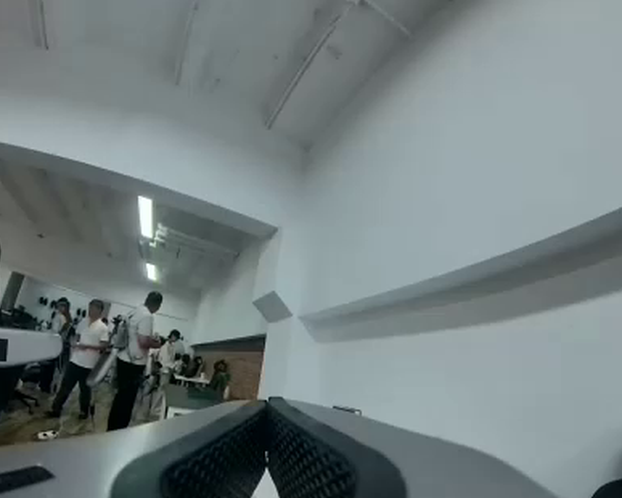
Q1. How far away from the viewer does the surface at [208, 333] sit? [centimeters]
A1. Maybe 392.6 cm.

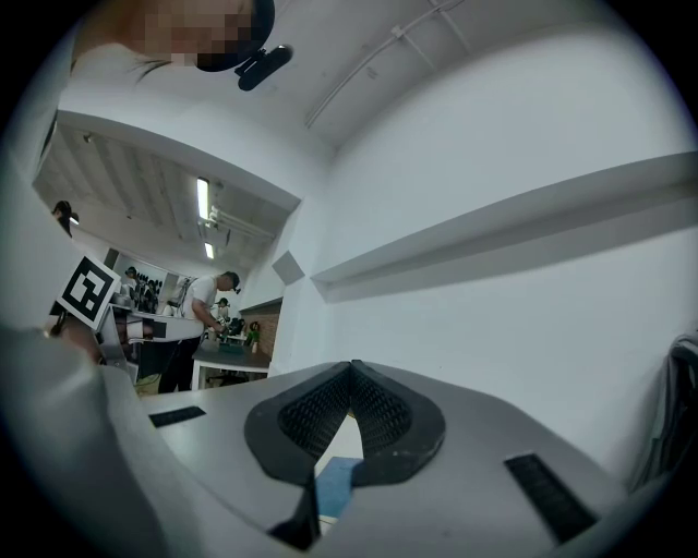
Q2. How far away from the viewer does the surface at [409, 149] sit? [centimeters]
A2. Maybe 68.6 cm.

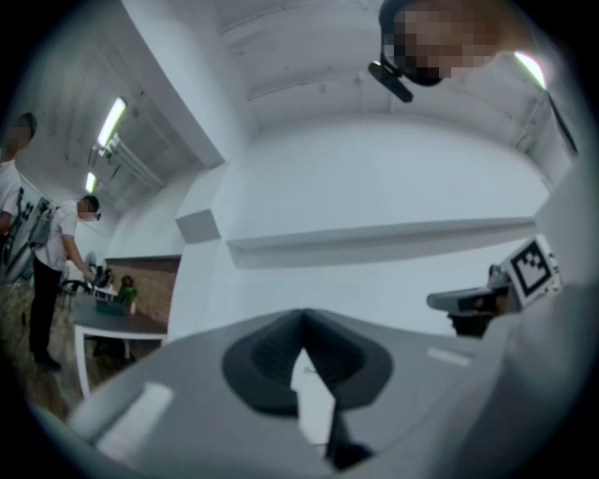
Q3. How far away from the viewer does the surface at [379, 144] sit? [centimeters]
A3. Maybe 95.4 cm.

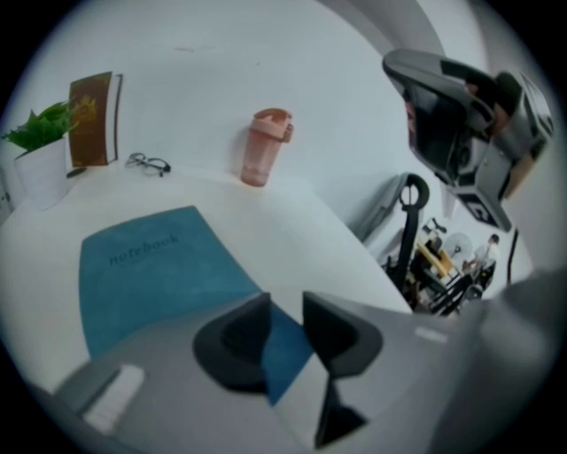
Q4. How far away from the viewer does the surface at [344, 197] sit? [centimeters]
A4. Maybe 54.1 cm.

